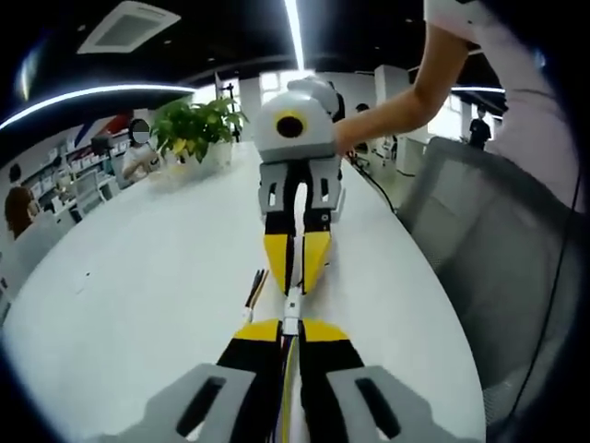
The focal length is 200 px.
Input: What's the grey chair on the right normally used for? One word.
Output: Sitting
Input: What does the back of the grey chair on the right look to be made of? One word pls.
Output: Mesh
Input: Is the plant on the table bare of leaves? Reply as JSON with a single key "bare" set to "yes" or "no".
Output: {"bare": "no"}
Input: The large white table at (138, 269) and the spot at (319, 183): distance?
Output: 30.2 centimeters.
Input: From the camera's viewpoint, is the large white table at (138, 269) closer in than the spot at (290, 207)? Reply YES or NO.
Output: NO.
Input: What depth does the camera see the spot at (175, 185) at?
Output: 61.5 centimeters.
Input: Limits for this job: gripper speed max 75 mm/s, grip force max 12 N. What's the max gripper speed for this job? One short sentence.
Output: The max gripper speed is 75 mm/s.
Input: I'd like to know the distance between the potted plant at (194, 130) and the spot at (349, 192).
Output: 54.5 centimeters.
